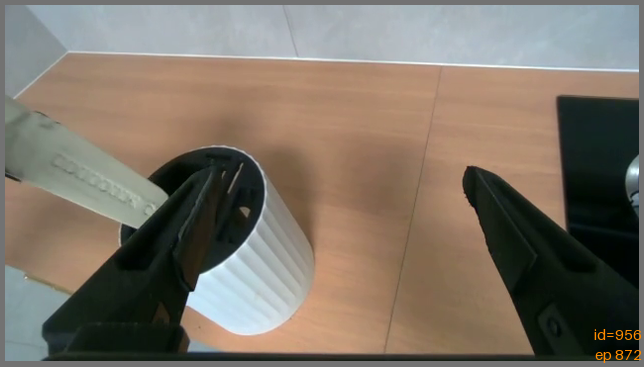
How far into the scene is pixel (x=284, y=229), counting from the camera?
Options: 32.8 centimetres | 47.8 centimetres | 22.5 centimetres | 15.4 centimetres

32.8 centimetres

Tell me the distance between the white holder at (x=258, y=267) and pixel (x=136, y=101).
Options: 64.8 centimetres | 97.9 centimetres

64.8 centimetres

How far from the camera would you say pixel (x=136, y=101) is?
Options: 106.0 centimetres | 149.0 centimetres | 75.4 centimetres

75.4 centimetres

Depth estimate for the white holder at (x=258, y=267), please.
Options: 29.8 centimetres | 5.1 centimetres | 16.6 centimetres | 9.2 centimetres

29.8 centimetres

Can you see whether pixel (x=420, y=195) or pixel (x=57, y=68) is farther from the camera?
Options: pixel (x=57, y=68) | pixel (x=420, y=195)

pixel (x=57, y=68)

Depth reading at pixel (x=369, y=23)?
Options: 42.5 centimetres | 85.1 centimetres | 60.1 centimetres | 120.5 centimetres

60.1 centimetres

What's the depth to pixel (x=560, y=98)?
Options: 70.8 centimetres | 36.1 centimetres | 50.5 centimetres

50.5 centimetres

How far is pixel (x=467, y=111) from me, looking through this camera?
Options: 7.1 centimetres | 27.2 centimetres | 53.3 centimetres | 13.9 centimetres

53.3 centimetres

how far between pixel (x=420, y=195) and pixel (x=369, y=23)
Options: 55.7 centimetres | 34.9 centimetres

34.9 centimetres

